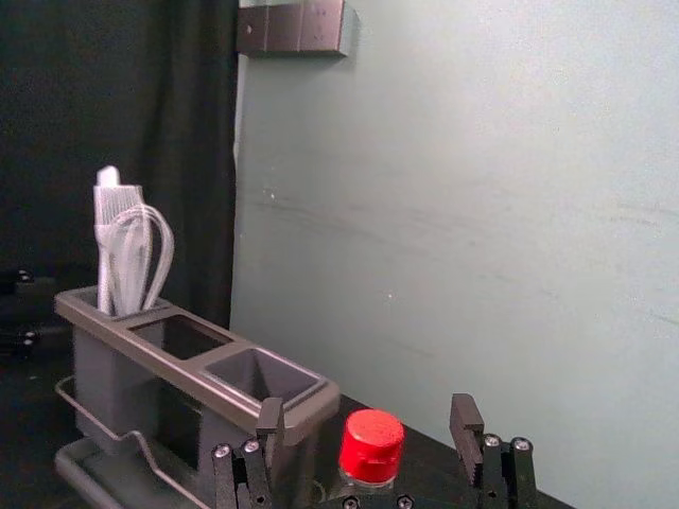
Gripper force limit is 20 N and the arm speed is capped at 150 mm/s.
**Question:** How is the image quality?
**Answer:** The image is somewhat soft and grainy, with deep shadows on the left.

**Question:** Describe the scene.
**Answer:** A grey utensil holder with several compartments stands on a dark surface, with white utensils in its far compartment. A bottle with a red lid sits beside it, near the black gripper fingers at the bottom. Behind them are a dark curtain and a pale grey-blue wall or panel.

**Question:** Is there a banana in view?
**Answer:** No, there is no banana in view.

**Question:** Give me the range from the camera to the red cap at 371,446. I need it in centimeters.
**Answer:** 19.8 centimeters

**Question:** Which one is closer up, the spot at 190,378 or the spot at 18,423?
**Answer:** The spot at 190,378

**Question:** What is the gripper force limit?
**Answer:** 20 N

